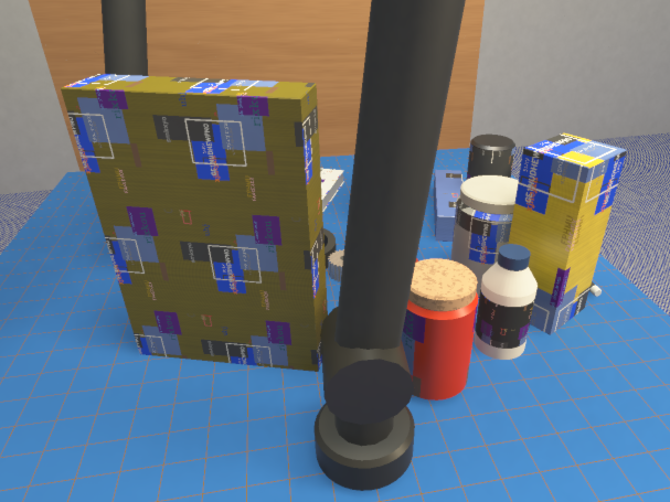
how far away is the box at pixel [446, 202] from the camera in this shot 29.9 inches
Give me the range from the camera to the jar at pixel [439, 328]. 17.0 inches
From the camera, how far is the bottle at pixel [506, 305]? 19.3 inches
What distance is pixel [569, 287] from the camera at? 21.0 inches
